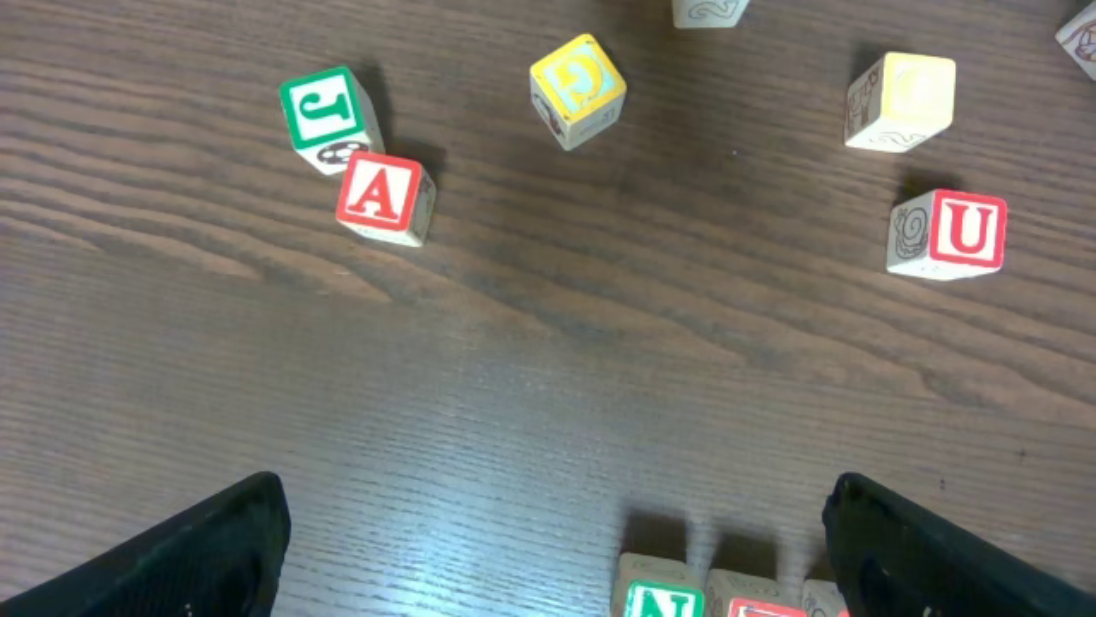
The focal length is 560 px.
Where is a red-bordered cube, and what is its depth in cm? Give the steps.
Position in the image: (389, 191)
Edges: (343, 188), (431, 208)
Apparent span = √((431 - 343)² + (208 - 188)²) = 90 px
Real span ≈ 3.6 cm
Depth = focal length × real span / apparent span = 560 × 3.6 / 90 = 22.4 cm
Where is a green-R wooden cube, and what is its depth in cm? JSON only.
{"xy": [326, 100], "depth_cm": 22.6}
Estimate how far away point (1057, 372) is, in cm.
24.7
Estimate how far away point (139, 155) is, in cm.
25.6
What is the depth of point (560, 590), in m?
0.240
